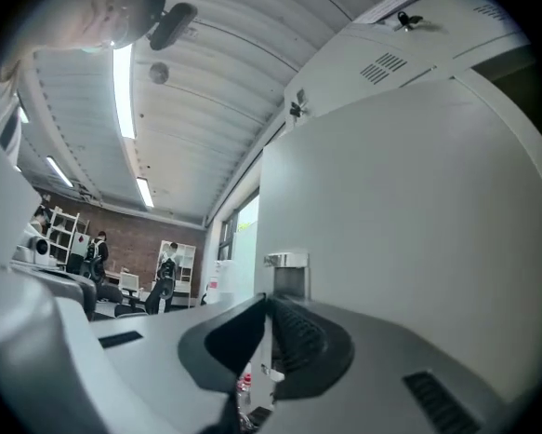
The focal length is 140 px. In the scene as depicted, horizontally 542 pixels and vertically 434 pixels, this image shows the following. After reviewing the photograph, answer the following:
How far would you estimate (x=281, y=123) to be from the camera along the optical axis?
142.4cm

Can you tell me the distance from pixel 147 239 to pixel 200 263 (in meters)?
1.777

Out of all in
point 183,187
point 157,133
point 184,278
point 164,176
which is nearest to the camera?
point 157,133

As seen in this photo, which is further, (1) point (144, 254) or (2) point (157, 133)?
(1) point (144, 254)

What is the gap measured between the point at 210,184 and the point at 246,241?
1.487 meters

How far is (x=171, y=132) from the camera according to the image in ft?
5.244

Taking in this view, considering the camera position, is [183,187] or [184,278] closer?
[183,187]

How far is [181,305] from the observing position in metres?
3.123

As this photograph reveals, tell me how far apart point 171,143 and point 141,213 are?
2.985m

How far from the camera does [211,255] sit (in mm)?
3461

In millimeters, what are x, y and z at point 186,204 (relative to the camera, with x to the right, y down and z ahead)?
(-2306, -360, 3502)

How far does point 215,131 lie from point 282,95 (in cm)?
98.5

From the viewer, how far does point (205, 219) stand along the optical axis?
429.5 centimetres

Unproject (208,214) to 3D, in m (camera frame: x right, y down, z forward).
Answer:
(-1.888, -0.081, 4.058)

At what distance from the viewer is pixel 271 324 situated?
0.311ft

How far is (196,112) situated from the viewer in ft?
4.572

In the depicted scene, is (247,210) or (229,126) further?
(247,210)

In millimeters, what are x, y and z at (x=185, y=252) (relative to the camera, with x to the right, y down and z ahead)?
(-2620, 1076, 3830)

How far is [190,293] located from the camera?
11.462ft

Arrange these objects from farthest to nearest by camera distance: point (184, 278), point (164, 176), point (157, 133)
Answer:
point (184, 278) > point (164, 176) > point (157, 133)

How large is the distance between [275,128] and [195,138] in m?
1.169

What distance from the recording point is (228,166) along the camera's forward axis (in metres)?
2.330

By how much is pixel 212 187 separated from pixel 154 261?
9.516ft
